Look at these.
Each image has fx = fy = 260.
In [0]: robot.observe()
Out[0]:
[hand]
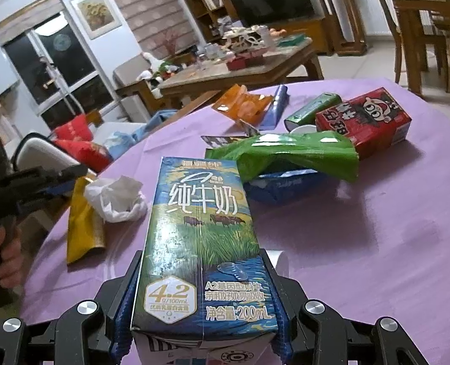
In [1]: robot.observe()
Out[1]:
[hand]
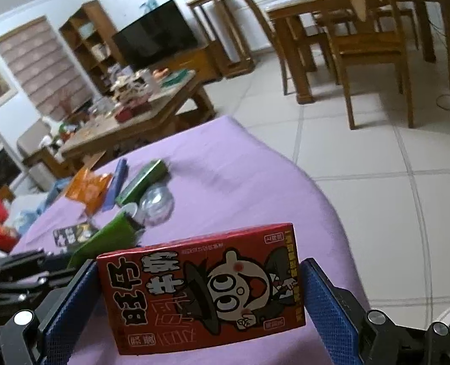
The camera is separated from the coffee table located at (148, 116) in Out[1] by 69.1 inches.
